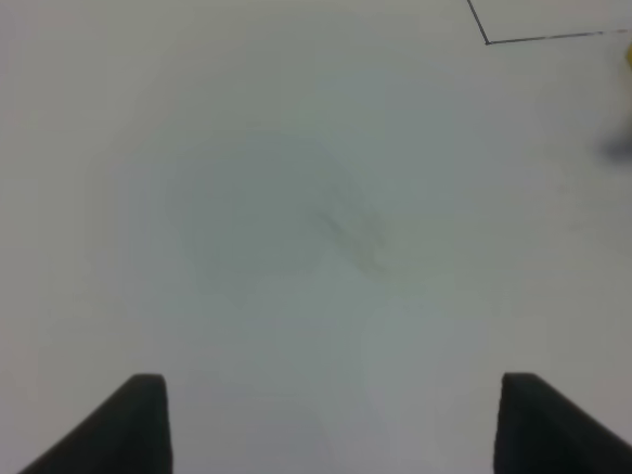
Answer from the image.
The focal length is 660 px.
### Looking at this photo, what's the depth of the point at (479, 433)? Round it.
0.35 m or so.

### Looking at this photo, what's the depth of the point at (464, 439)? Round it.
0.35 m or so.

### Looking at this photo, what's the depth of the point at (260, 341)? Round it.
0.38 m or so.

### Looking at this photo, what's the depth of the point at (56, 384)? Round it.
0.36 m or so.

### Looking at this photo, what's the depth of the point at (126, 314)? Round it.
0.38 m or so.

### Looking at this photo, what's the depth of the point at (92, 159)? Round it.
0.45 m or so.

